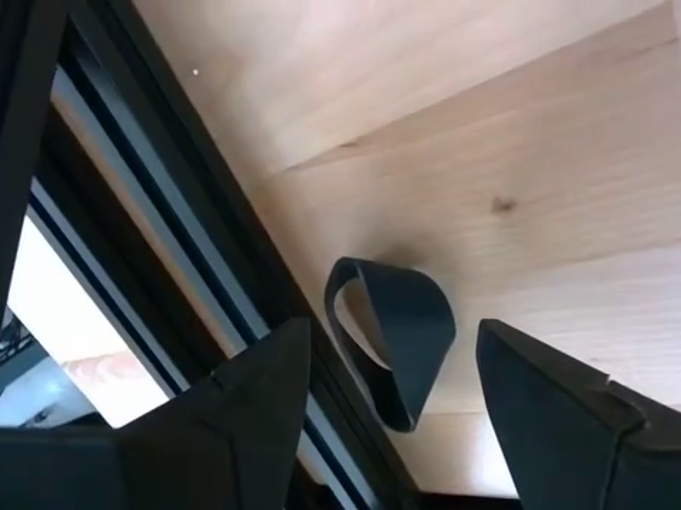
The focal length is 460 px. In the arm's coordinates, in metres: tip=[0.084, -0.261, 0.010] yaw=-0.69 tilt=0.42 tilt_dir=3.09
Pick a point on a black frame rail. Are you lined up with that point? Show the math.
Black frame rail: at (162, 269)
Spot straight below the gripper: (415, 284)
Offset right in the picture ≈ -0.086 m
Offset up in the picture ≈ -0.013 m, ignoring height (the point only appears above the landing spot because of the viewpoint)
Picture right, in the arm's axes = (cos(yaw), sin(yaw)) = (cos(-0.69), sin(-0.69)) = (0.771, -0.637)
Picture up, in the arm's axes = (-sin(yaw), cos(yaw)) = (0.637, 0.771)
Move = offset right × picture right + offset up × picture up = -0.086 × (0.771, -0.637) + (-0.013) × (0.637, 0.771) = (-0.075, 0.045) m
Goal = tip + move = (0.084, -0.261) + (-0.075, 0.045) = (0.009, -0.216) m
Distance to move = √((-0.075)² + 0.045²) = 0.087 m
Lined up (within 0.02 m)? 0.087 ≥ 0.02, so no
